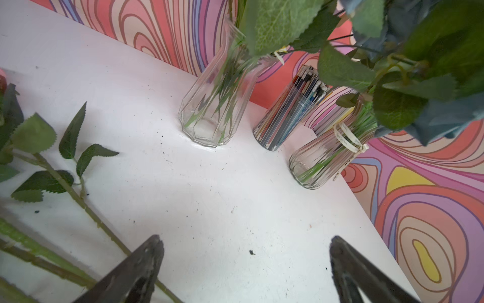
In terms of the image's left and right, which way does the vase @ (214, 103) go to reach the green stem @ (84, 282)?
left
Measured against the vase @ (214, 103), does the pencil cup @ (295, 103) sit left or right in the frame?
right
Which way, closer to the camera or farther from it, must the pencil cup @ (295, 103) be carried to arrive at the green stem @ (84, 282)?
closer
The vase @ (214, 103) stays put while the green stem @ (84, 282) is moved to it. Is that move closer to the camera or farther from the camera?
farther
